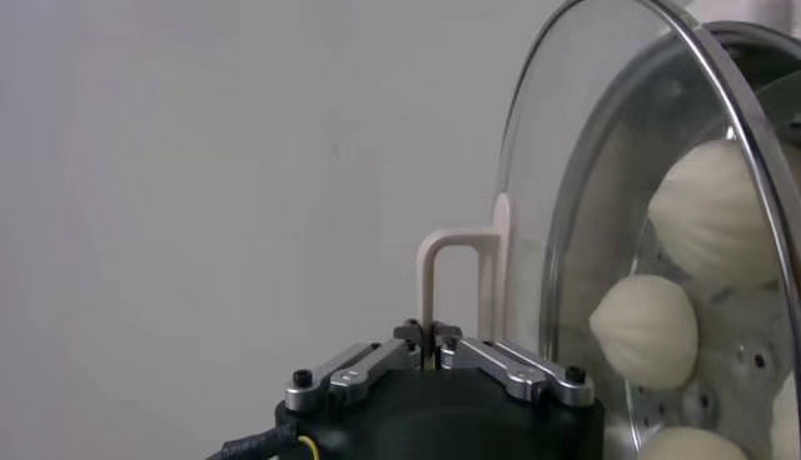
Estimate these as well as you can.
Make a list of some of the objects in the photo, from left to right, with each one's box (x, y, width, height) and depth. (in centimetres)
- white steamed bun: [589, 275, 109, 115]; 25.5 cm
- white steamed bun: [648, 140, 129, 146]; 20.1 cm

